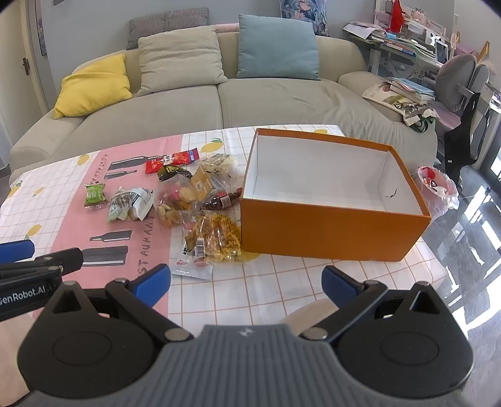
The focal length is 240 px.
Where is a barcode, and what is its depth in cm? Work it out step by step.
Pixel: (200, 243)
Edge pixels: (200, 237), (200, 258)
Size in pixels = 258 - 237 = 21 px
Physical size: about 3.1 cm
Depth = focal length * physical size / size in pixels = 240 * 3.1 / 21 = 35.4 cm
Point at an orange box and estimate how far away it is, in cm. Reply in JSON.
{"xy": [319, 195], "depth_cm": 47.5}
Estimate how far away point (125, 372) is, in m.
0.038
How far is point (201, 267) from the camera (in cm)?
35.1
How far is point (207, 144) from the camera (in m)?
0.622
